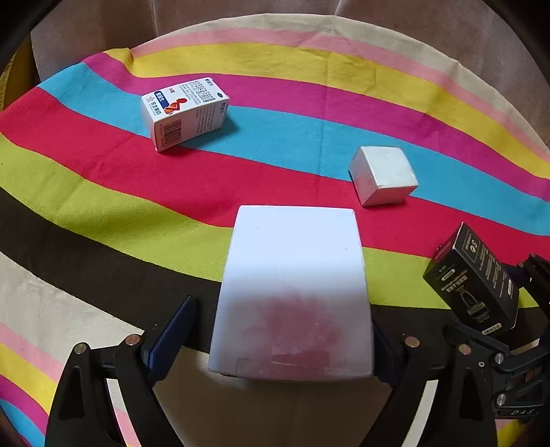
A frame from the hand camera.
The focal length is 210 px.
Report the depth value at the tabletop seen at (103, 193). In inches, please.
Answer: About 4.1 in.
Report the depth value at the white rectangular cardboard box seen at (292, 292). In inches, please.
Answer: About 3.3 in.
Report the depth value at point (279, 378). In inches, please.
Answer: About 2.6 in.
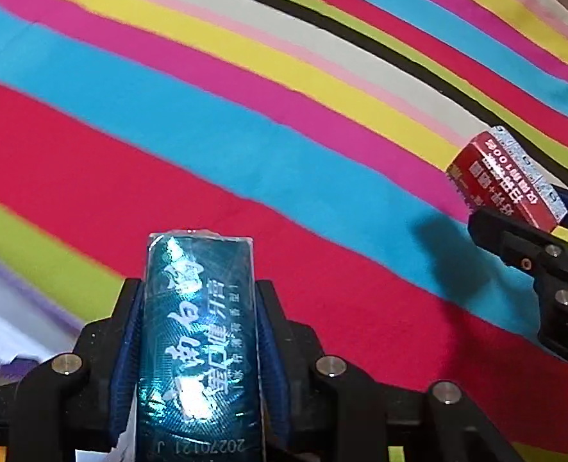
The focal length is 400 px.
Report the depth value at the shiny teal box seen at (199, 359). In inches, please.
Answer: About 3.6 in.
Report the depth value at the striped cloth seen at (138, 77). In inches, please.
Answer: About 8.1 in.
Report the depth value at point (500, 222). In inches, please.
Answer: About 5.8 in.
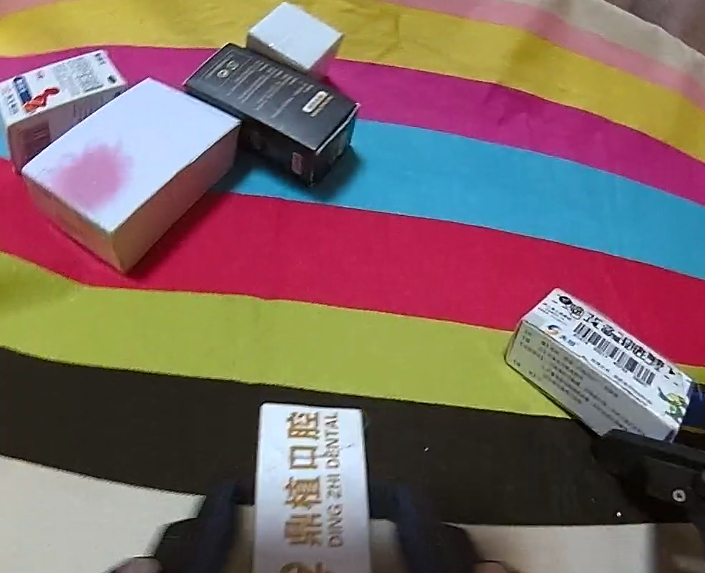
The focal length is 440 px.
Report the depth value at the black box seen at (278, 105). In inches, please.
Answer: About 8.0 in.
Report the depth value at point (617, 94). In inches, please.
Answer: About 9.5 in.
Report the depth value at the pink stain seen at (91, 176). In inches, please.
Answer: About 6.4 in.
